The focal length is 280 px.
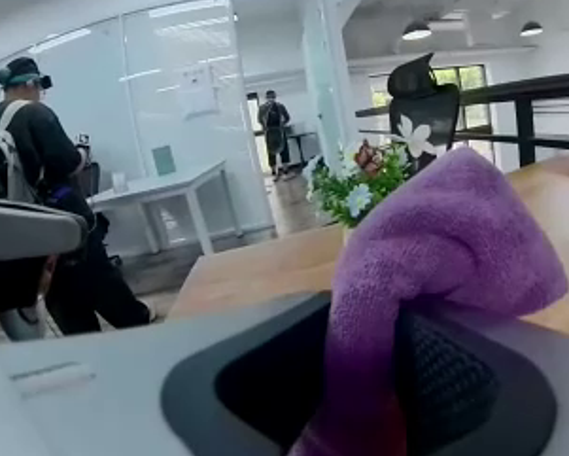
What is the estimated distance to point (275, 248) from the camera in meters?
0.555

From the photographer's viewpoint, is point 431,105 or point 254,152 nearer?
point 431,105

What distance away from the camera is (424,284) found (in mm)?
88

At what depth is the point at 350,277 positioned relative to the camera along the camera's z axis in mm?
98

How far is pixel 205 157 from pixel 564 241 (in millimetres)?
2900

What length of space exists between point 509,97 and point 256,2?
2808 mm

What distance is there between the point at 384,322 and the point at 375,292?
1.1cm

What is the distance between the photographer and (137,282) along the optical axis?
97.86 inches

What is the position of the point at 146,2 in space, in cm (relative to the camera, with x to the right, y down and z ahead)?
(-155.3, -211.3, 231.6)

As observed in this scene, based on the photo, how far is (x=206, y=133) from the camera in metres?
2.760

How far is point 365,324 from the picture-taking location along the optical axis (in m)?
0.093

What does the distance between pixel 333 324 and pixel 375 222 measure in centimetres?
3.8

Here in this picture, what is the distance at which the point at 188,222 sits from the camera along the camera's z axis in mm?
3001

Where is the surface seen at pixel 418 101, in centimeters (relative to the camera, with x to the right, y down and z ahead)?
(54.6, -51.6, 100.8)

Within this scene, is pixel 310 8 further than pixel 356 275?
Yes

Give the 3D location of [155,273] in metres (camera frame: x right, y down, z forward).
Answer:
(-1.125, 0.418, 2.595)

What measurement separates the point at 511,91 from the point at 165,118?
2881 millimetres

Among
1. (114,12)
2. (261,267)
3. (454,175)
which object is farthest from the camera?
(114,12)

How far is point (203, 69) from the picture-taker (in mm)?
2567

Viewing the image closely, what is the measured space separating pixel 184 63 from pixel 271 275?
111.33 inches

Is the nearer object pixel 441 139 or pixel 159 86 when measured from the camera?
pixel 441 139

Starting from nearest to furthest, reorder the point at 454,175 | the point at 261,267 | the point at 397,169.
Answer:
the point at 454,175 → the point at 397,169 → the point at 261,267

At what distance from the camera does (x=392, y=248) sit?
9.3 centimetres
